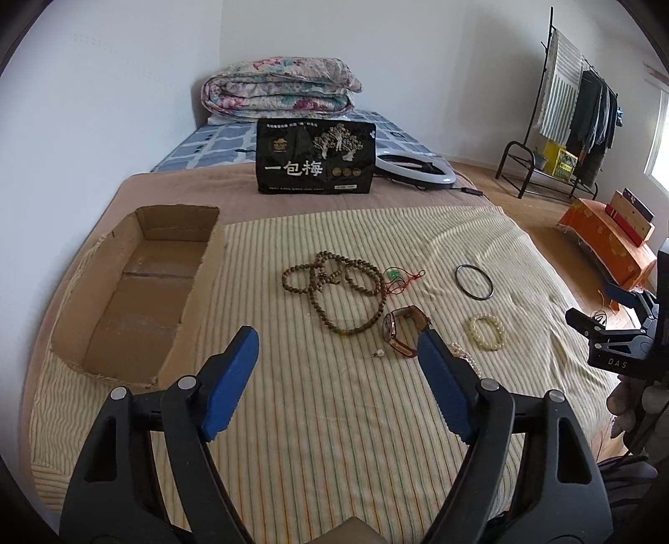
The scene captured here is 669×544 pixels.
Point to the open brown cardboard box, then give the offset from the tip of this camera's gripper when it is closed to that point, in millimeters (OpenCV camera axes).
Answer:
(138, 289), offset (-266, 1, 142)

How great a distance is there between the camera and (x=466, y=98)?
1492mm

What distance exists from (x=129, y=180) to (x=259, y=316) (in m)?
0.56

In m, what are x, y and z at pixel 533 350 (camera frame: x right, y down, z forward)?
(0.278, 0.123, 0.267)

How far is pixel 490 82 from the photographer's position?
1375 millimetres

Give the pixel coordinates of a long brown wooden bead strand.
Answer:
[335, 289]

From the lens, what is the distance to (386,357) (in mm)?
260

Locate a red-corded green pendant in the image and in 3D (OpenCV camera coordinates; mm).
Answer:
[397,278], at (86, 21, 347)

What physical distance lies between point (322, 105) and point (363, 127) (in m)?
0.78

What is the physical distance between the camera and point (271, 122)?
1.392ft

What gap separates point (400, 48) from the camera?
1216 mm

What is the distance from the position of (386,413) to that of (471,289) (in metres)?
0.23

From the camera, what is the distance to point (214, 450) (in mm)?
168

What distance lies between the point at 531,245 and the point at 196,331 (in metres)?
0.65

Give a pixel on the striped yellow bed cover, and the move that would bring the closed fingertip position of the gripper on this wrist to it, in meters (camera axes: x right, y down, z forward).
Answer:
(335, 419), offset (0.000, 0.110, 0.078)

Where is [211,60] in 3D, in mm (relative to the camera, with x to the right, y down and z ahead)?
(-687, -1123, 966)

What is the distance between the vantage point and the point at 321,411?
213mm

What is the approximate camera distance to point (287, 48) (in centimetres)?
114.5

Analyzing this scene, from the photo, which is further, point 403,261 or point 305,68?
point 305,68

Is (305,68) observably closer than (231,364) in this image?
No
